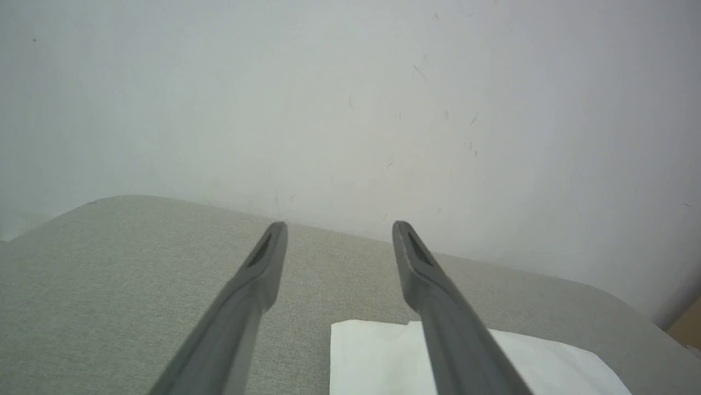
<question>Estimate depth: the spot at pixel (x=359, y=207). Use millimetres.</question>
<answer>644mm.</answer>
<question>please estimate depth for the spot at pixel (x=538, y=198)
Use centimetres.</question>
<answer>64.4cm.</answer>
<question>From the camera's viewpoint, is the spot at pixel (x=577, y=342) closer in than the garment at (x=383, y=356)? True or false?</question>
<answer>False.</answer>
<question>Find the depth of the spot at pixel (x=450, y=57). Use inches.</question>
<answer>20.6in.</answer>
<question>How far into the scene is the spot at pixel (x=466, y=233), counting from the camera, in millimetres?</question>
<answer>677mm.</answer>
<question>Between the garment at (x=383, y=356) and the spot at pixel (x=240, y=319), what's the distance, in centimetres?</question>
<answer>22.6cm.</answer>
